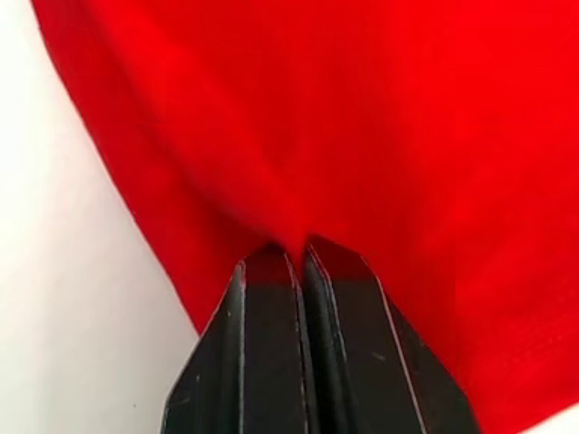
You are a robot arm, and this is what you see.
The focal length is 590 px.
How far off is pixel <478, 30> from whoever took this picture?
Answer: 13.9 centimeters.
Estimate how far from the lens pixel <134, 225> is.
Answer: 14.8 centimeters.
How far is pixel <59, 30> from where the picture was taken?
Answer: 16.6 centimeters.
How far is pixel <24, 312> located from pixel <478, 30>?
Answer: 13.1 centimeters.
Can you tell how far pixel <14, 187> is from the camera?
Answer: 16.3 centimeters.
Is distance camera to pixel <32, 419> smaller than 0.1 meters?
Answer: No.
